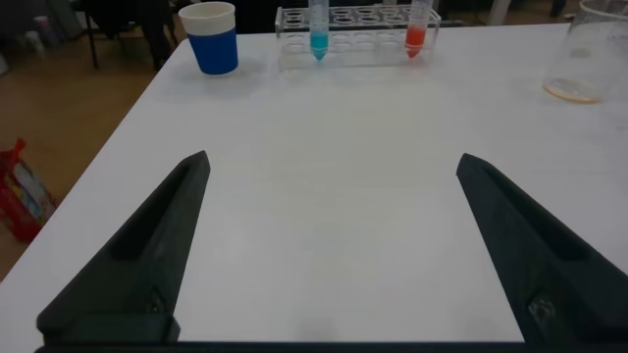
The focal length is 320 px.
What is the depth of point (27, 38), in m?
2.520
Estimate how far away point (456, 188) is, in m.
0.303
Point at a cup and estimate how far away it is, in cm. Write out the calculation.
Location: (208, 18)
Edge pixels: (189, 40), (236, 37)
Apparent size = √((236 - 189)² + (40 - 37)²) = 47 px
Real size ≈ 6.5 cm
Depth = focal length · real size / apparent size = 320 · 6.5 / 47 = 44.3 cm
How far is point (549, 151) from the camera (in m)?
0.340
